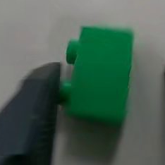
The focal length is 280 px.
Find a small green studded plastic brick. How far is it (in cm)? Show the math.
Location: (100, 71)
Opposite edges: (91, 118), (102, 27)
Apparent span = sqrt((102 - 91)**2 + (118 - 27)**2) = 92 px
Physical span ~ 3.4 cm
Distance = focal length * physical span / apparent span = 280 * 3.4 / 92 = 10.3 cm
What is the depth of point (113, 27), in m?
0.11
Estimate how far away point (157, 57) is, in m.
0.10
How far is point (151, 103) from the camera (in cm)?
9.7
